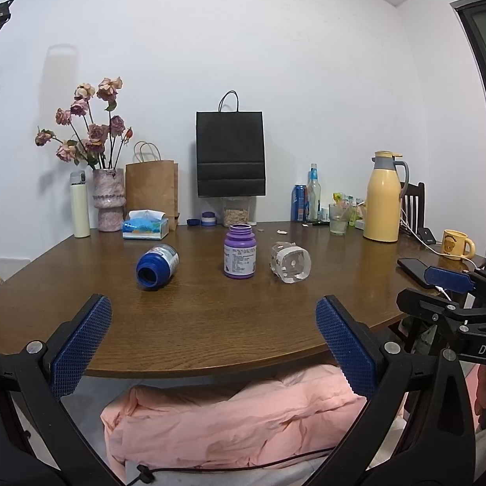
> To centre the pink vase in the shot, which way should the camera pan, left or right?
left
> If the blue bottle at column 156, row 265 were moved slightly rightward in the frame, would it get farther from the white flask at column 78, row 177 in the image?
yes
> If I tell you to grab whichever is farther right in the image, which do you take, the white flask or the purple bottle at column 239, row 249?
the purple bottle
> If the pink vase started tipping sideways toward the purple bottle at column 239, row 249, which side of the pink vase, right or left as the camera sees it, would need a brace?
right
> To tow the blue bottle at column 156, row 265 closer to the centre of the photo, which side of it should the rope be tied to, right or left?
right
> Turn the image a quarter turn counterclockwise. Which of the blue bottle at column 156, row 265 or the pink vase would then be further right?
the blue bottle
